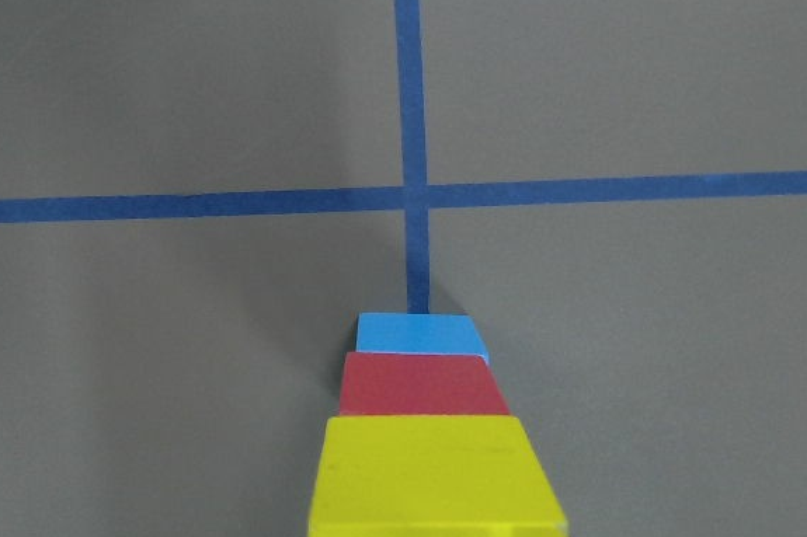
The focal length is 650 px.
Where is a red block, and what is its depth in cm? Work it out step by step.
Pixel: (382, 384)
Edge pixels: (343, 383), (496, 383)
Apparent size = 496 - 343 = 153 px
Physical size ≈ 5.0 cm
Depth = focal length · physical size / apparent size = 650 · 5.0 / 153 = 21.2 cm
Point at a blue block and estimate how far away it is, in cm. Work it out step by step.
Pixel: (386, 332)
Edge pixels: (357, 329), (481, 338)
Apparent size = √((481 - 357)² + (338 - 329)²) = 124 px
Physical size ≈ 4.8 cm
Depth = focal length · physical size / apparent size = 650 · 4.8 / 124 = 25.2 cm
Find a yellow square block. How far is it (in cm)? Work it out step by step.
Pixel: (407, 484)
Edge pixels: (316, 484), (548, 484)
Apparent size = 548 - 316 = 232 px
Physical size ≈ 5.1 cm
Depth = focal length · physical size / apparent size = 650 · 5.1 / 232 = 14.3 cm
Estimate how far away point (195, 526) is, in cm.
29.3
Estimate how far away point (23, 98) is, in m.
0.264
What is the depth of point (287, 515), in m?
0.293
